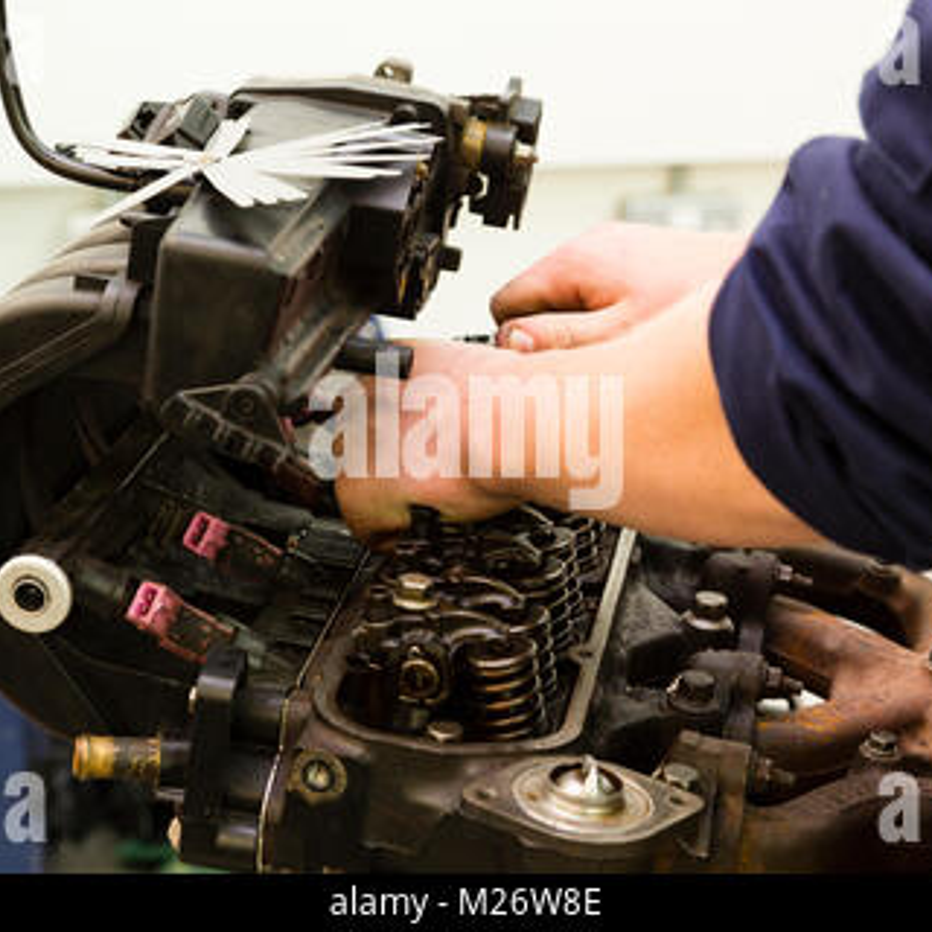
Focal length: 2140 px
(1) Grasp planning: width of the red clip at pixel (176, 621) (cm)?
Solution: 2.5 cm
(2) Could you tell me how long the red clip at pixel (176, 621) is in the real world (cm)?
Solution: 5.4 cm
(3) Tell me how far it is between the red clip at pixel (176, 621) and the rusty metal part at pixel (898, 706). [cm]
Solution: 39.0 cm
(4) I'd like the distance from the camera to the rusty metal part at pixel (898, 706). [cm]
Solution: 115.5 cm
